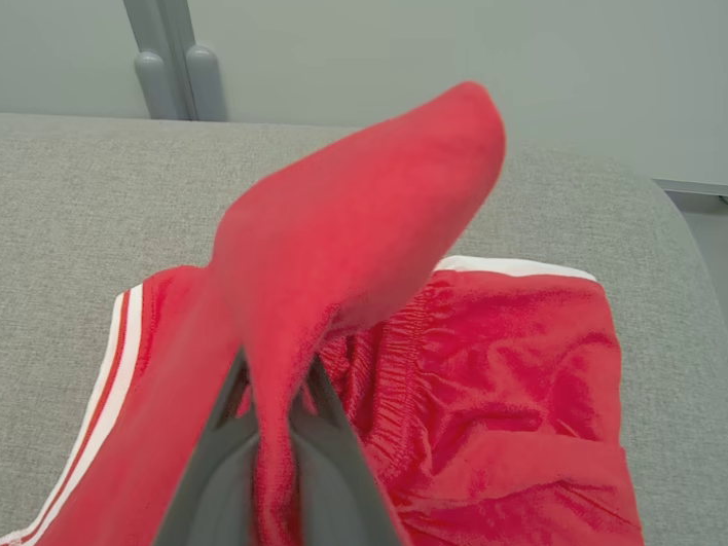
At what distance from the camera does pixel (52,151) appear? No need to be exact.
30 cm.
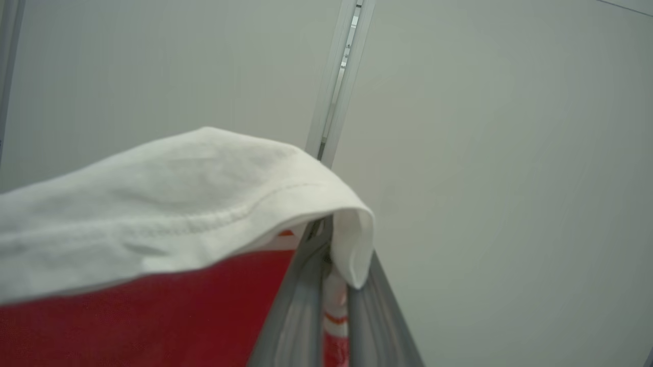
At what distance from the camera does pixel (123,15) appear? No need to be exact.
47 cm.
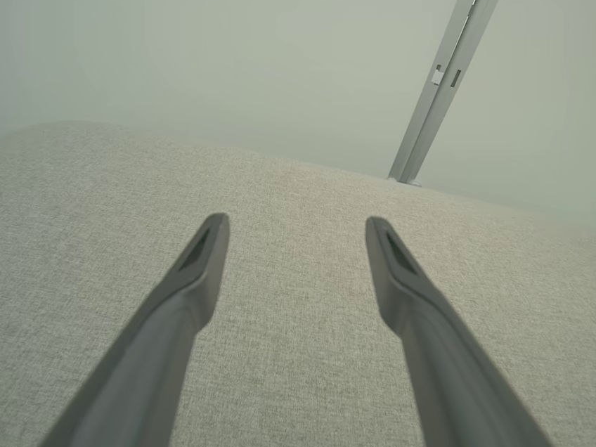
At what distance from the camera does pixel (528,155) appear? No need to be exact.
74 cm.
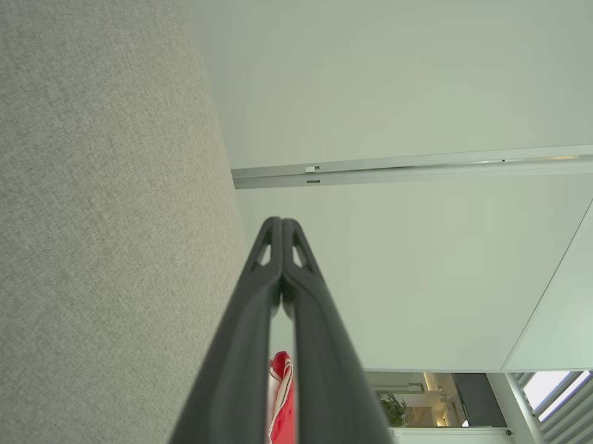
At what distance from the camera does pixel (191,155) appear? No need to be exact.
28 cm.
